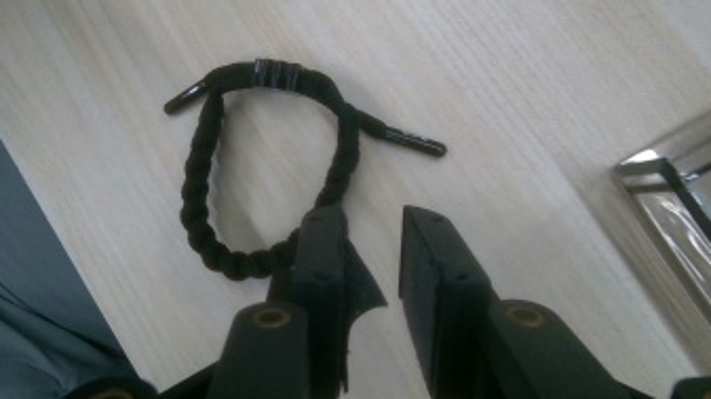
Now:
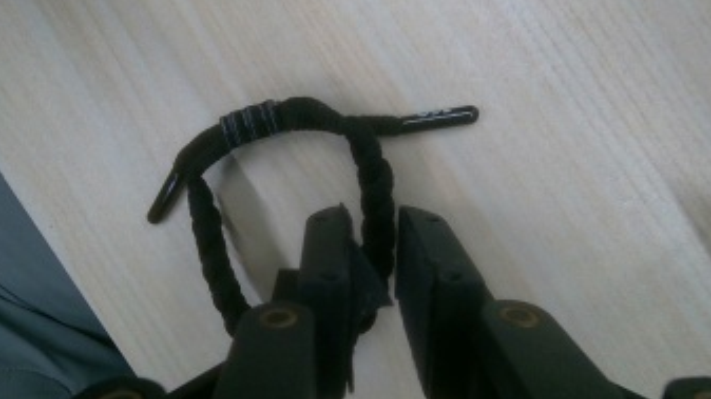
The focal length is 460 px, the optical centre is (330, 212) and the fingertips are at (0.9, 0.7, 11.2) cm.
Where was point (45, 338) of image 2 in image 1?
[42, 337]
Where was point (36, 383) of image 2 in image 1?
[30, 373]
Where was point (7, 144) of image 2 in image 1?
[24, 141]
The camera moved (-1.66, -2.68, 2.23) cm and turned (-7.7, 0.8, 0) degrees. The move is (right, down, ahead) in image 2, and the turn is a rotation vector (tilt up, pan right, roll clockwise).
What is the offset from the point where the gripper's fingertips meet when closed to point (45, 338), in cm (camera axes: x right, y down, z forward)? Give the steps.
Same point in image 1: (42, 337)
Lens distortion: small
Without the rotation = (42, 337) rotated by (7.7, -0.8, 0) degrees = (41, 273)
Parallax in y = 273 - 338 = -65 px
Pixels from centre = 273 - 212 = 61 px
Depth = (focal length * move down - pixels from centre * move ahead) / parallax = (460 * (-2.68) - 61 * 2.23) / (-65) = (-1232.8 - 136.03) / (-65) = -1368.83 / (-65) = 21.1 cm
Right of the camera = (x - centre x) * depth / focal length = (45 - 330) * 21.1 / 460 = -13.1 cm
Down from the camera = (y - centre y) * depth / focal length = (338 - 212) * 21.1 / 460 = 5.8 cm
From the fingertips = (right, down, depth) - fingertips = (-13.1, 5.8, 21.1) - (0.9, 0.7, 11.2) = (-14.0, 5.1, 9.9) cm
Between the fingers? no
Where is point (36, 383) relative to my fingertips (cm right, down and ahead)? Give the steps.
Same point in image 1: (30, 373)
Lens distortion: small
Without the rotation = (30, 373) rotated by (7.7, -0.8, 0) degrees = (32, 307)
Parallax in y = 307 - 383 = -76 px
Pixels from centre = 307 - 212 = 95 px
Depth = (focal length * move down - pixels from centre * move ahead) / parallax = (460 * (-2.68) - 95 * 2.23) / (-76) = (-1232.8 - 211.85) / (-76) = -1444.65 / (-76) = 19.0 cm
Right of the camera = (x - centre x) * depth / focal length = (36 - 330) * 19.0 / 460 = -12.1 cm
Down from the camera = (y - centre y) * depth / focal length = (383 - 212) * 19.0 / 460 = 7.1 cm
From the fingertips = (right, down, depth) - fingertips = (-12.1, 7.1, 19.0) - (0.9, 0.7, 11.2) = (-13.0, 6.4, 7.8) cm
Between the fingers? no
